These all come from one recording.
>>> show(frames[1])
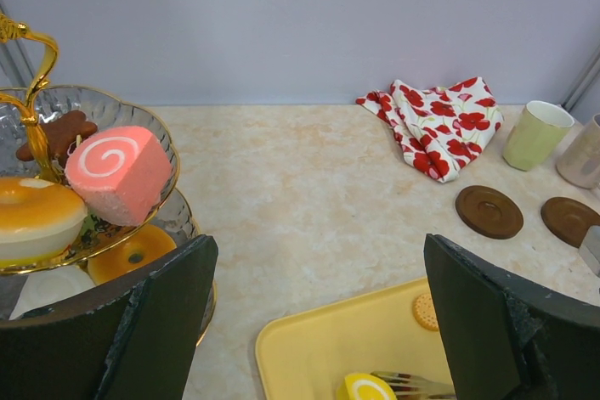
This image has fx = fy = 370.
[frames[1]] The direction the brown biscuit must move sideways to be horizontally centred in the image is right.
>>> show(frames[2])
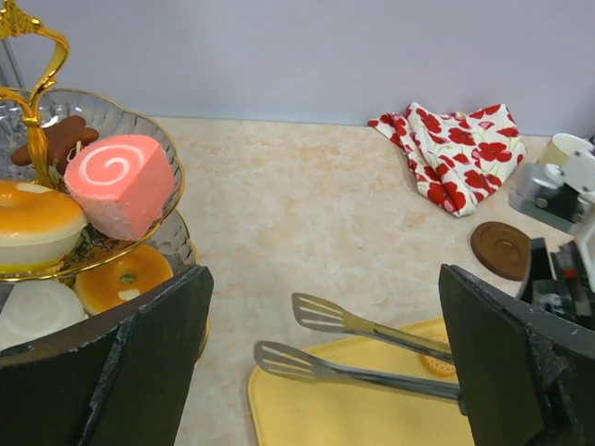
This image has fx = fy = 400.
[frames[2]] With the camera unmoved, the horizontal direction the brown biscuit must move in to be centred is right.
